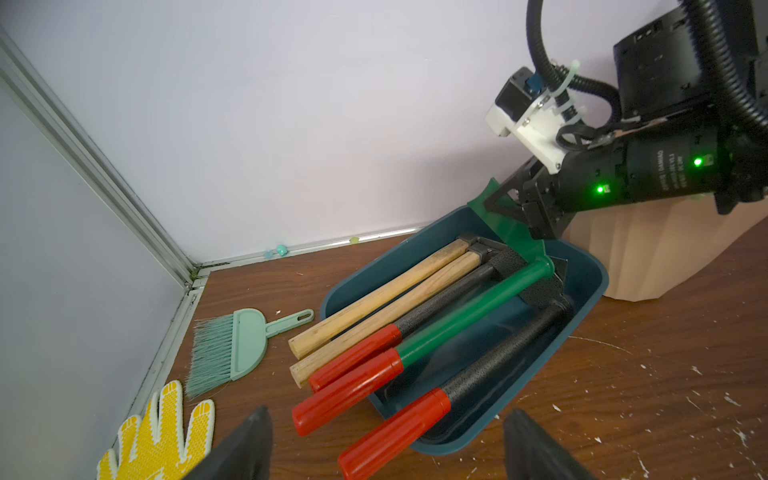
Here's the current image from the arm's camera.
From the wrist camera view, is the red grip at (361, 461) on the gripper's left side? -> yes
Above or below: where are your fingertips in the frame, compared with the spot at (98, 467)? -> above
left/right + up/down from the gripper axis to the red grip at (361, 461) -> left: 1.7 cm; down: 12.9 cm
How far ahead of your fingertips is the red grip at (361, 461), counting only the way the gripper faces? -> about 5.5 cm
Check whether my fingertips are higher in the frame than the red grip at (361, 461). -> yes
